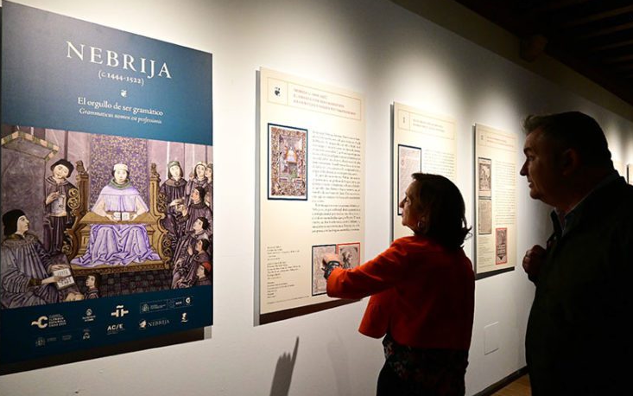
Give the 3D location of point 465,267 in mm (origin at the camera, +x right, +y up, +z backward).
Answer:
(647, -301, -1877)

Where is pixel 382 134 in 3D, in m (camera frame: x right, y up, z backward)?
(0.42, 0.41, -2.79)

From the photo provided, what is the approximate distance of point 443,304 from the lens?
1.81 m

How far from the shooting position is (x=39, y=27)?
144 centimetres

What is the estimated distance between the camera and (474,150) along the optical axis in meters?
3.62

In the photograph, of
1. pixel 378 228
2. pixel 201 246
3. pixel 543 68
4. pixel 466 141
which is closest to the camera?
pixel 201 246

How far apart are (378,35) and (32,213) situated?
2197 mm

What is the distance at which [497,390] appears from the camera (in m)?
3.90

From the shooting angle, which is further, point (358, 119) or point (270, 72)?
point (358, 119)

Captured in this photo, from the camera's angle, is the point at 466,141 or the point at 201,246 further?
the point at 466,141

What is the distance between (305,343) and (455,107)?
2.20 m

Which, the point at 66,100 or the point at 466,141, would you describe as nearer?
the point at 66,100

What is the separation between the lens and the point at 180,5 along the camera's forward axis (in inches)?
71.7

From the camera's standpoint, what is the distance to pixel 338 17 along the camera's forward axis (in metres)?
2.52

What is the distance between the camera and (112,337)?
1.58 metres

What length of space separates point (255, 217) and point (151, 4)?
100 centimetres

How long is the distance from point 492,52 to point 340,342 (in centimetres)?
290

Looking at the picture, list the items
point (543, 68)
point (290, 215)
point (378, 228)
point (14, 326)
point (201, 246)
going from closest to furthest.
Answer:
point (14, 326) < point (201, 246) < point (290, 215) < point (378, 228) < point (543, 68)

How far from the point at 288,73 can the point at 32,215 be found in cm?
134

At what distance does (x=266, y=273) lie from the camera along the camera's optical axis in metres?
2.08

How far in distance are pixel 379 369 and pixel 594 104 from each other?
16.0 ft

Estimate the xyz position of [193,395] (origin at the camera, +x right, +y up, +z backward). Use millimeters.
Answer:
(-518, -833, -1833)

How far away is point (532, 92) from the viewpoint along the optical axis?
4.41 m
